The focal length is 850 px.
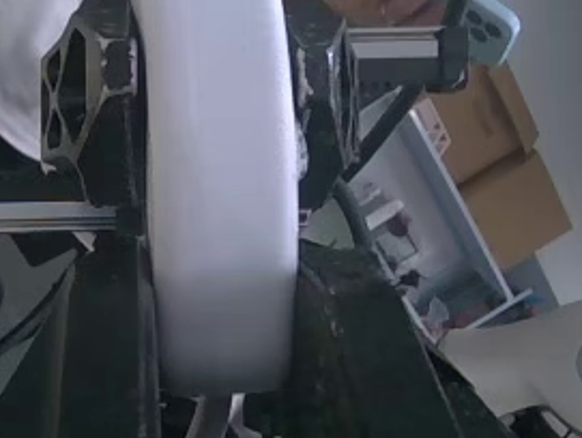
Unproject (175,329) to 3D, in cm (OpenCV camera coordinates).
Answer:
(-1.1, 1.1, 8.3)

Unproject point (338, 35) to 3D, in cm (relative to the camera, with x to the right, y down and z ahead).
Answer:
(0.8, -3.1, 14.5)

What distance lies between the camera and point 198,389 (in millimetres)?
86

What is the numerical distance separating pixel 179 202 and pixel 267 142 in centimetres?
1.0

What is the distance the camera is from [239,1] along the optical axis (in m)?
0.087

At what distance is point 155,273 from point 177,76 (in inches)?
0.77

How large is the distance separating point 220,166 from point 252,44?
0.014m

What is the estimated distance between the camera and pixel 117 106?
10.8 centimetres

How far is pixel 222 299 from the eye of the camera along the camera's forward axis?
0.083m

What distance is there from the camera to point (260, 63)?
85 mm

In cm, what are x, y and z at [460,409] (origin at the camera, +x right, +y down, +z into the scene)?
(1.3, 1.5, 7.3)

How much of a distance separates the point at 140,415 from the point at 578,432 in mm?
286

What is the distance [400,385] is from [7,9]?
76.0cm

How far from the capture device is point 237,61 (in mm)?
84

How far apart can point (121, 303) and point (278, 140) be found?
22mm

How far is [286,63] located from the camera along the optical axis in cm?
8.7

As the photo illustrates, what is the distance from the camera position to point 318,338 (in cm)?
7.9

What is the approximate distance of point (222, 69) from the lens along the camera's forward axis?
0.083 meters
